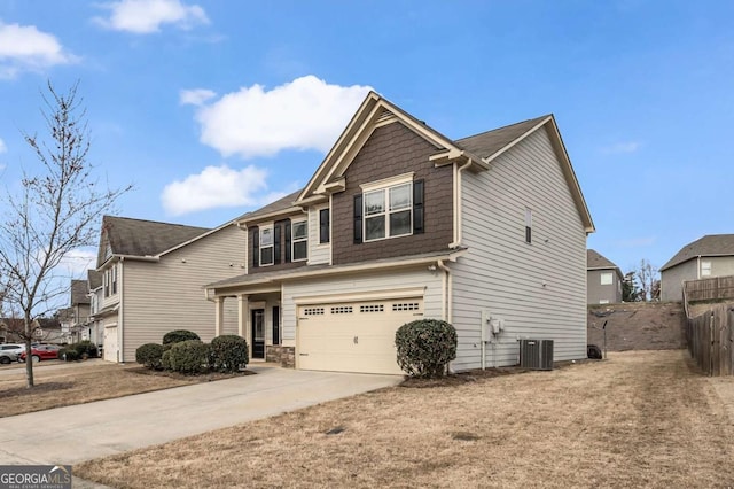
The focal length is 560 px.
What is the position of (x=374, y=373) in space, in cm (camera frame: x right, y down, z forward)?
(20, 344, 1502)

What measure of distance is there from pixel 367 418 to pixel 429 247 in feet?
21.5

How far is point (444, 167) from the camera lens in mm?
14672

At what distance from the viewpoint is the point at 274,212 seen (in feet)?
70.0

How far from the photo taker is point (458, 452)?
21.6 feet

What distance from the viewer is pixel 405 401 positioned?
10.4 m

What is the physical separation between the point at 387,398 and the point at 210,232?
21451 mm

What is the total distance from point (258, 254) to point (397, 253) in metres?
8.88

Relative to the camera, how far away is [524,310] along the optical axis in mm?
17531

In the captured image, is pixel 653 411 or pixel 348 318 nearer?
pixel 653 411

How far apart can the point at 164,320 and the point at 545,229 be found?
62.4 ft

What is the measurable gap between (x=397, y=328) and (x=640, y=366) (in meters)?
9.12

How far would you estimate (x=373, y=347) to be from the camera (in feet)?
50.1

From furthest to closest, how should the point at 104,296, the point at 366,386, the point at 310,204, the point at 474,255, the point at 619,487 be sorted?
the point at 104,296
the point at 310,204
the point at 474,255
the point at 366,386
the point at 619,487

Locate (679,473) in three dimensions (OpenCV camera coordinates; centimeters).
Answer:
(306, 224, 552)

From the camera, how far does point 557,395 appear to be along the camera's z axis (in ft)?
35.1

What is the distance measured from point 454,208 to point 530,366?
5.48 m

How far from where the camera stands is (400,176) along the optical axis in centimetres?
1568

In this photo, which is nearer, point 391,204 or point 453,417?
point 453,417

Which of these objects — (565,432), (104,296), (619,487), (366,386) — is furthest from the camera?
(104,296)

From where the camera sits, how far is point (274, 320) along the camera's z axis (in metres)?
22.1

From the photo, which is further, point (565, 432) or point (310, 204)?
point (310, 204)

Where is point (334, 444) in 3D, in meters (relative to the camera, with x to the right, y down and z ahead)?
(-0.43, 2.60, 7.32)
